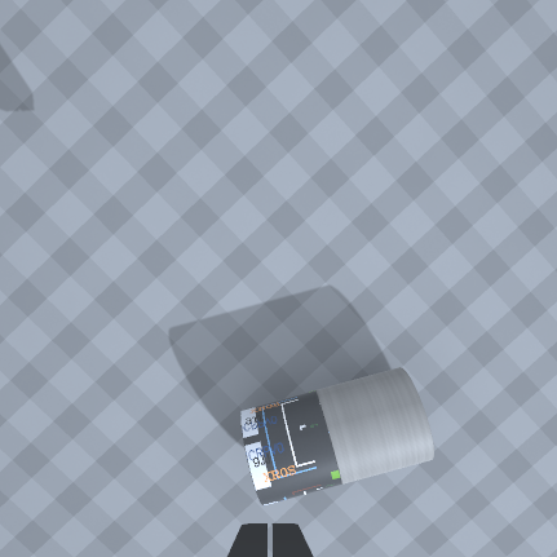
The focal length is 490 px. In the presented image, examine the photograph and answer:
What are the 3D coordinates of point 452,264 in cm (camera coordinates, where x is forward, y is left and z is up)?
(19.0, -6.7, 0.6)

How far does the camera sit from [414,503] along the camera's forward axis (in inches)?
7.98

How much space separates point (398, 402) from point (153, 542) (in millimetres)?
115

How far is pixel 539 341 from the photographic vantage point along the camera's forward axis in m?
0.196

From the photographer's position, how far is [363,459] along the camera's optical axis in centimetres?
16.4

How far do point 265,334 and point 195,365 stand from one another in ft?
0.097

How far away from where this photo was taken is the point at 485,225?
0.189 m

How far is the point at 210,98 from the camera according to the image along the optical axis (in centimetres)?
17.7

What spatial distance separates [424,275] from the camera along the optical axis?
0.624ft

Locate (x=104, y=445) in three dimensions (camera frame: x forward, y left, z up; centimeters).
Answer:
(19.3, 6.8, -6.5)

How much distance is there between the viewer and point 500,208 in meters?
0.188

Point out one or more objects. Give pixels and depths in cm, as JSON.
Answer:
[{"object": "battery", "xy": [335, 436], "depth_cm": 16.4}]

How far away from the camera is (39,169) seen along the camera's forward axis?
6.98 inches

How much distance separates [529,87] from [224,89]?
113 mm
